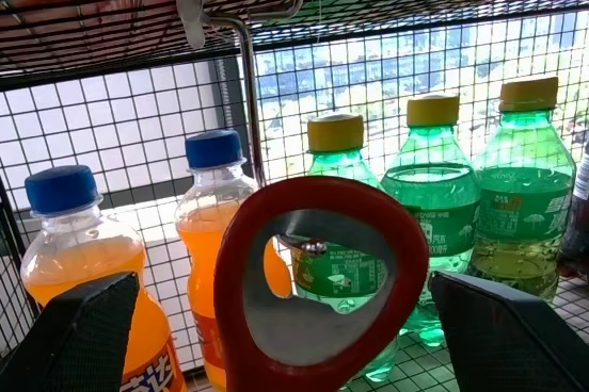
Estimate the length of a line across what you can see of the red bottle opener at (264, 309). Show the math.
Physical size ≈ 3.8 cm
Edge pixels: (216, 271), (350, 378)
Size in pixels = √((350 − 216)² + (378 − 271)²) = 171 px
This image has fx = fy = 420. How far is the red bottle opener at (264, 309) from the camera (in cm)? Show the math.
Depth = focal length × physical size / size in pixels = 420 × 3.8 / 171 = 9.3 cm
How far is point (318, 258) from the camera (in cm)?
24.0
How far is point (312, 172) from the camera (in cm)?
24.6
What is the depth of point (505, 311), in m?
0.073
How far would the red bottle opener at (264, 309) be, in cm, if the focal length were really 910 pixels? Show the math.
Depth = focal length × physical size / size in pixels = 910 × 3.8 / 171 = 20.2 cm
